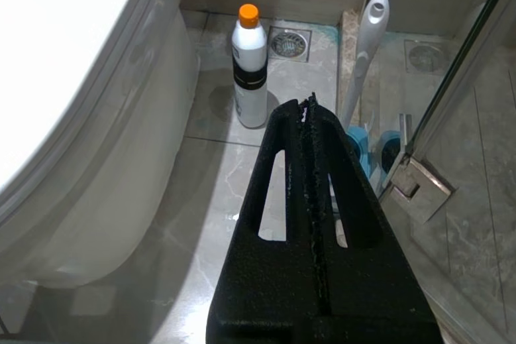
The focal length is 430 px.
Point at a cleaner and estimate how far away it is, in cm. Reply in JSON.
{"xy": [250, 67], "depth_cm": 74.3}
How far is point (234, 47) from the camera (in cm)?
72.8
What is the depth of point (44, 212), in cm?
40.2
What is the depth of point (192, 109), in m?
0.926
